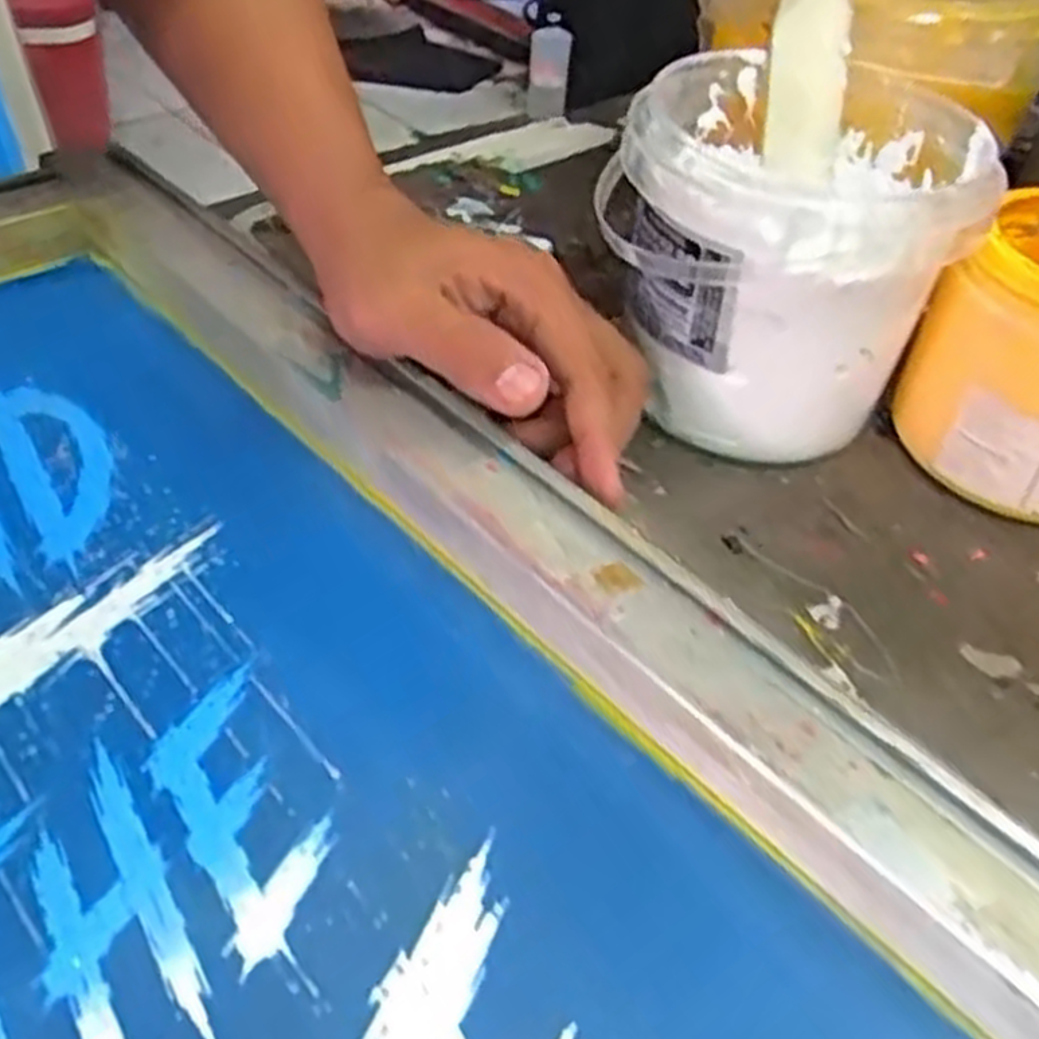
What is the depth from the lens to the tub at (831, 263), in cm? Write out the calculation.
Opposite edges: (763, 52), (766, 466)
Actual size across the view ~ 15.5 cm
Size in the image = sqrt((766 - 763)**2 + (466 - 52)**2) = 414 px
Focal length ~ 1050 px
Distance = focal length * actual size / size in the image = 1050 * 15.5 / 414 = 39.3 cm
